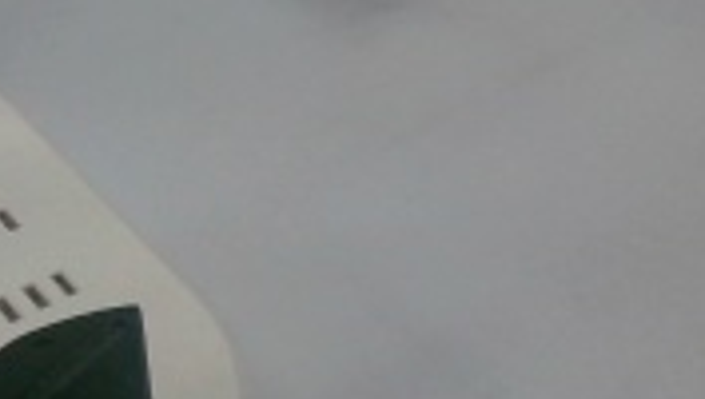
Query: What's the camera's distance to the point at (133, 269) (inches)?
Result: Close to 8.3 inches.
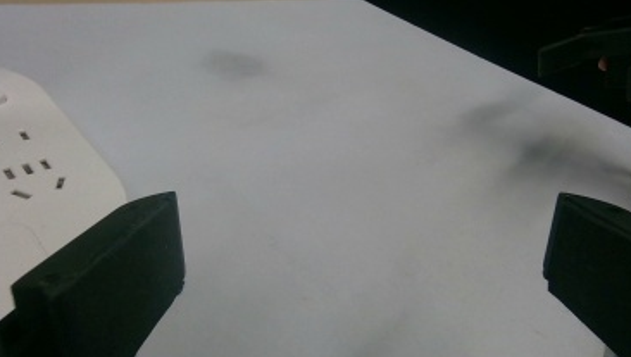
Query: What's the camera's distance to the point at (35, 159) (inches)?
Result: Close to 6.7 inches.
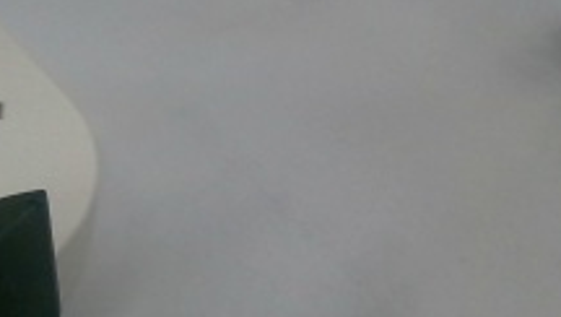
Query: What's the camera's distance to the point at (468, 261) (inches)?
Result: Close to 8.8 inches.
